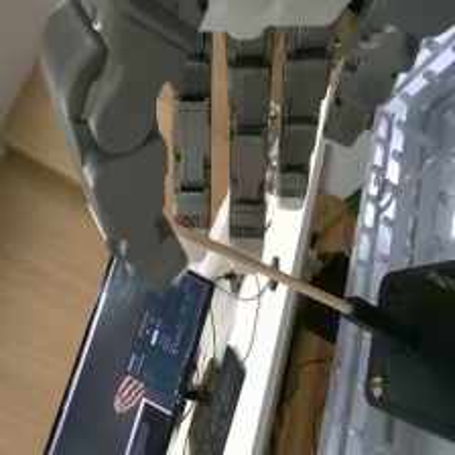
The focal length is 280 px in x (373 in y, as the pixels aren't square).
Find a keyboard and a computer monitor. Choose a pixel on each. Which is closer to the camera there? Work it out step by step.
Keyboard: at (210, 423), depth ≈ 70.9 cm
Computer monitor: at (131, 374), depth ≈ 82.2 cm
Compare the depths: 70.9 < 82.2
Closer: keyboard
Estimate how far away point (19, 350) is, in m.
2.31
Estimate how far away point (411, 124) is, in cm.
24.9
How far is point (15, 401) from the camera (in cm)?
225.6
